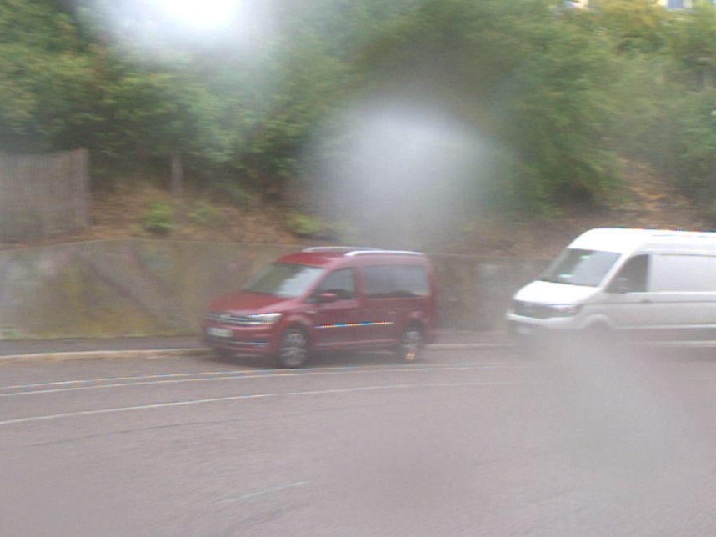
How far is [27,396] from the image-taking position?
16055 mm

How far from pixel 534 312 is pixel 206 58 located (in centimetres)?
980

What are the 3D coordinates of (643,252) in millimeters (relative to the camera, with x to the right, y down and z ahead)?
(5650, -309, 26980)

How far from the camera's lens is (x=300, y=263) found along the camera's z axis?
74.7 ft

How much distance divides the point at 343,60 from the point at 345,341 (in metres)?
10.6

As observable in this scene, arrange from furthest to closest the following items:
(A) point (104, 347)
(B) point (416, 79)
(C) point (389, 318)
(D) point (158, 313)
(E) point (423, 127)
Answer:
(B) point (416, 79), (E) point (423, 127), (D) point (158, 313), (C) point (389, 318), (A) point (104, 347)

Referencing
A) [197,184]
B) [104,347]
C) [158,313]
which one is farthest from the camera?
[197,184]

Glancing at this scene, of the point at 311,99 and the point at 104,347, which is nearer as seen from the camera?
the point at 104,347

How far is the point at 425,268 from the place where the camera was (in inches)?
960

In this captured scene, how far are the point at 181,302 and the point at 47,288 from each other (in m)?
3.05

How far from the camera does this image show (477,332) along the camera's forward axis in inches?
1192

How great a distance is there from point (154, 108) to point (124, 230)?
2.38m

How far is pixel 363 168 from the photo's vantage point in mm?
30155

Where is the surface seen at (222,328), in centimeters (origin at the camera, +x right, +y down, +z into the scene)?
(-219, 92, 2167)

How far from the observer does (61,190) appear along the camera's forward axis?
24249 millimetres

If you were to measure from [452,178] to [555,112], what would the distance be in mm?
3246

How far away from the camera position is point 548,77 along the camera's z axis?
32.0 m

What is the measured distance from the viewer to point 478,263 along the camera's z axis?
3063 cm

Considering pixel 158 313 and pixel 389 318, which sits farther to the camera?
pixel 158 313

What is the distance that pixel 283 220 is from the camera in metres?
28.5

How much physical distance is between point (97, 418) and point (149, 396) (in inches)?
97.4

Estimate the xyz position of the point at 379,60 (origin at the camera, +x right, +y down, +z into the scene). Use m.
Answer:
(0.48, -4.56, 31.27)

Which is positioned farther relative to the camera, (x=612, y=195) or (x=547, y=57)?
(x=612, y=195)
